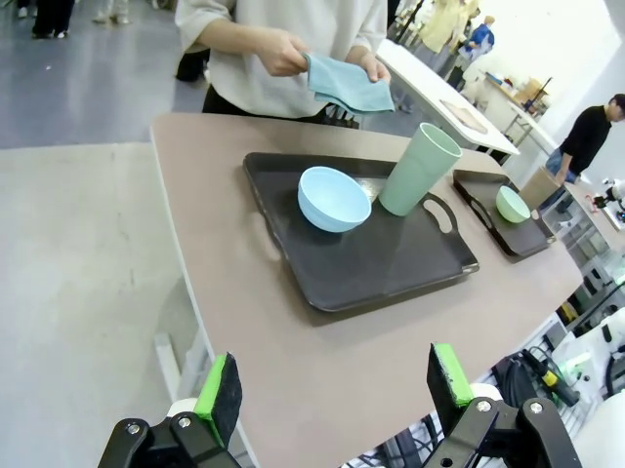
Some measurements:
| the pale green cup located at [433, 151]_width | 7.4 cm |
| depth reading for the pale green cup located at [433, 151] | 52.6 cm |
